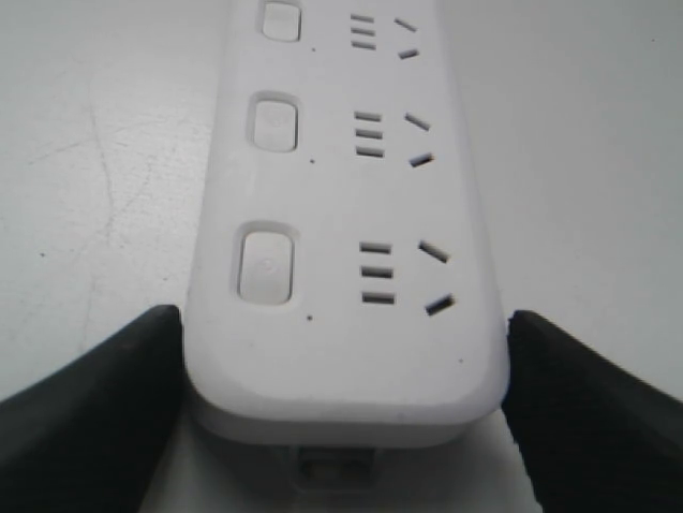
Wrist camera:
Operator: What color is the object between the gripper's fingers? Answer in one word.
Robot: White
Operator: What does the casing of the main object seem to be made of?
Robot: Smooth, hard plastic
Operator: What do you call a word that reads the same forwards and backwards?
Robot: A palindrome
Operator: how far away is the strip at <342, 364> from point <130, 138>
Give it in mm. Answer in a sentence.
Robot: Point <130, 138> and the strip at <342, 364> sit about 97 mm from each other.
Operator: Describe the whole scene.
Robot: A white power strip with a column of switches on the left and slotted outlets on the right extends away from the camera over a pale, lightly scuffed surface. Two dark, blurry gripper fingers reach in from the lower left and lower right, on either side of its near end.
